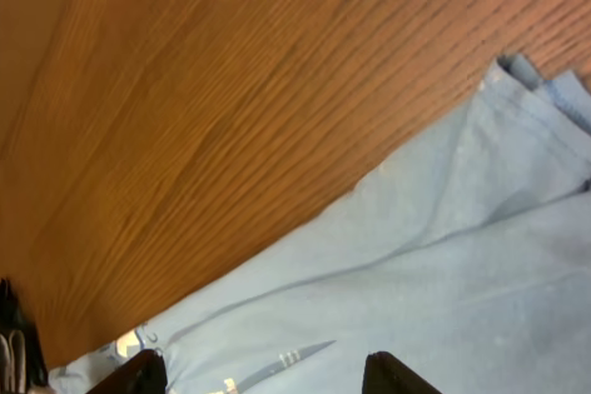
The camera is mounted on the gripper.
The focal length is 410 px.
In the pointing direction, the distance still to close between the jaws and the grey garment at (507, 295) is 0.122 m.
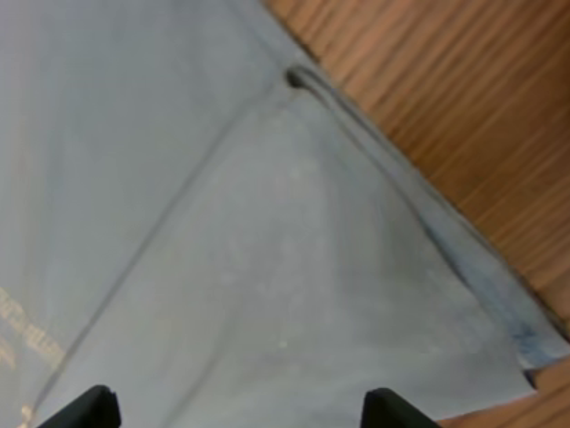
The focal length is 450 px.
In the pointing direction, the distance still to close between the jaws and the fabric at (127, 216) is 0.143 m.
